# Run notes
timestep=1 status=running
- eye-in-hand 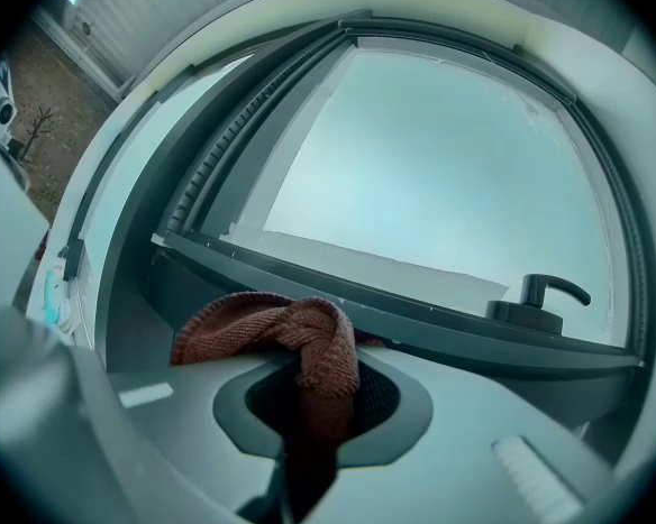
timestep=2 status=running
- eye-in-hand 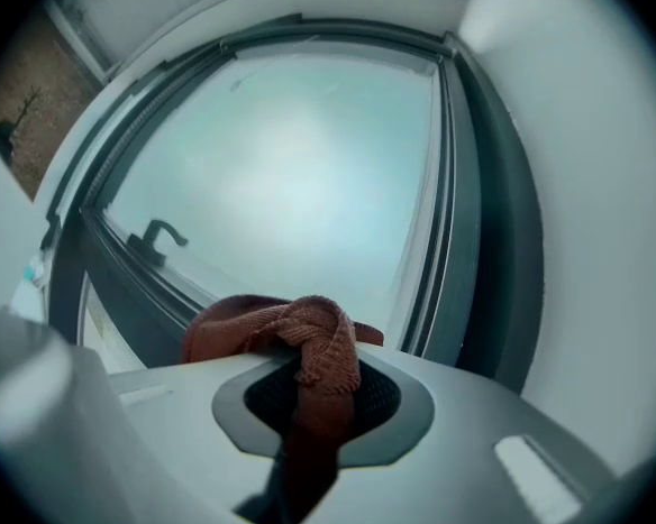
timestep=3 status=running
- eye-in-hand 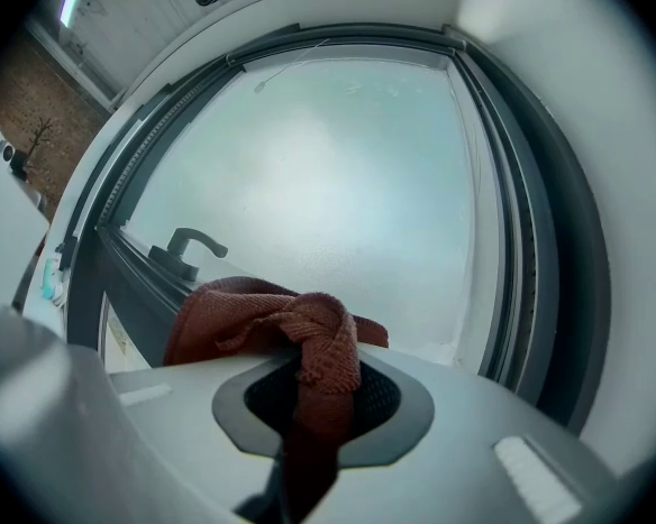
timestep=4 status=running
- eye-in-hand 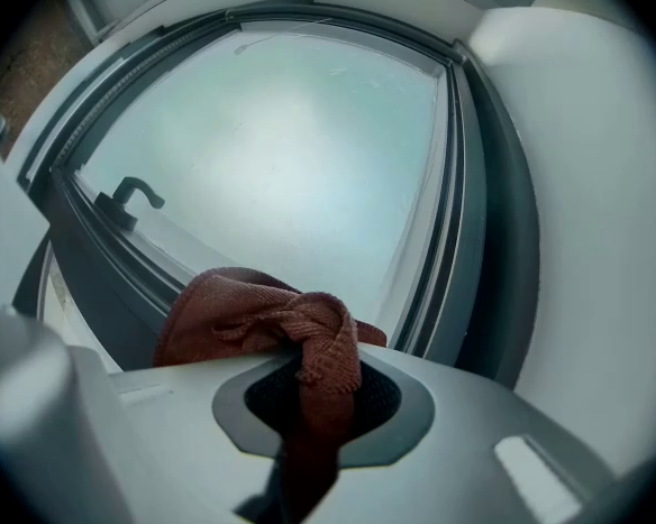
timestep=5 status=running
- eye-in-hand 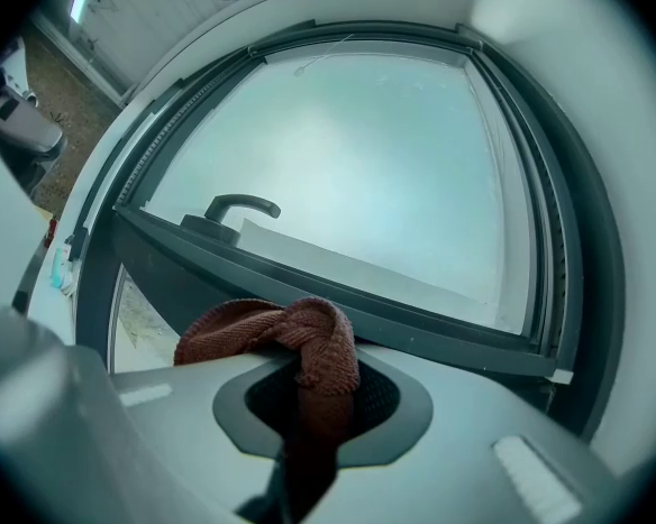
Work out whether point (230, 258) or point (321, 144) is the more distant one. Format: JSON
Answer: {"value": "point (321, 144)"}
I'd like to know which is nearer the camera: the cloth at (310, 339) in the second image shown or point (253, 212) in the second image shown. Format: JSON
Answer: {"value": "cloth at (310, 339) in the second image shown"}
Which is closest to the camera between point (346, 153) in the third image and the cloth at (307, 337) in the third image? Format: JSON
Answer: {"value": "cloth at (307, 337) in the third image"}
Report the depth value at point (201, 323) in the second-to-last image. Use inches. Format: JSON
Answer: {"value_in": 3}
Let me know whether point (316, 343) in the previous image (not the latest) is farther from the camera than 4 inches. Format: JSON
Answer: {"value": false}
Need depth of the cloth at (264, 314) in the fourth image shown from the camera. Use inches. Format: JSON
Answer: {"value_in": 3}
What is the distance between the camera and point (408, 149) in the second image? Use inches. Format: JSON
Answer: {"value_in": 10}
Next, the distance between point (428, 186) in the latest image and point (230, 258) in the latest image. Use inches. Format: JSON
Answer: {"value_in": 10}
